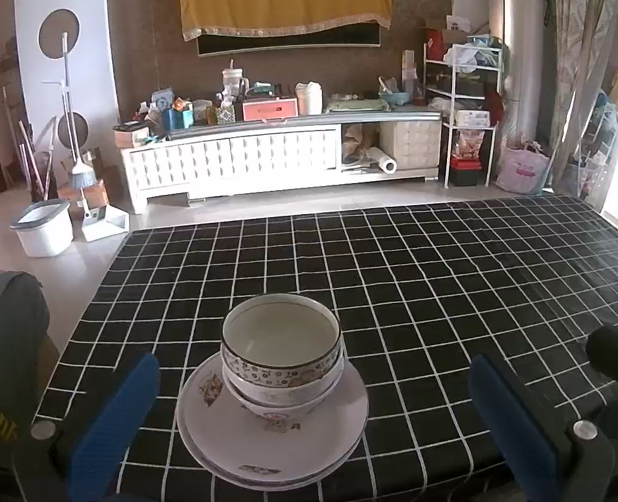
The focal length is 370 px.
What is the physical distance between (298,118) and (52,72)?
160.3cm

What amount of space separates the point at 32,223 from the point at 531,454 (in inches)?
76.62

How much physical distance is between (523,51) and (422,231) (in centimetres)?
175.7

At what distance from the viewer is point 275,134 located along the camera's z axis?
1.784m

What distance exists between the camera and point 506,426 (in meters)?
0.083

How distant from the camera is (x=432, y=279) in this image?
0.574 meters

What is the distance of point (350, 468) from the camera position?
310 millimetres

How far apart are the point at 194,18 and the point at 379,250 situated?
68.86 inches

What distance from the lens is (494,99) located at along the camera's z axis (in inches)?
68.85

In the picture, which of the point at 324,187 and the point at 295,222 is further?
the point at 324,187

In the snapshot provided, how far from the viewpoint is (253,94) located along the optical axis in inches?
67.86

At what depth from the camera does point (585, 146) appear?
2008mm

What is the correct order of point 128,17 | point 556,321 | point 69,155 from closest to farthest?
point 556,321 < point 128,17 < point 69,155

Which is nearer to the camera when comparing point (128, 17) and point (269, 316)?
point (269, 316)

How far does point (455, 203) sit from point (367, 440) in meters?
0.639

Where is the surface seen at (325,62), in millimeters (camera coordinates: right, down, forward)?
(96, -1096, 1925)

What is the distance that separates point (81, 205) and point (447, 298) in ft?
6.145

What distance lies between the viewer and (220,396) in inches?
14.34

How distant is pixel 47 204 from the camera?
1.574 m

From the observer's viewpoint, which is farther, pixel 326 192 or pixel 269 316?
pixel 326 192

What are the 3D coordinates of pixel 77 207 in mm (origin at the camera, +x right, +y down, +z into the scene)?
(-1259, -230, 1685)

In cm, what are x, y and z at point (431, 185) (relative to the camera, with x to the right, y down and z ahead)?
(71.6, -38.4, 203.5)

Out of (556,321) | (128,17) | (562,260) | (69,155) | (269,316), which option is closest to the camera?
(269,316)
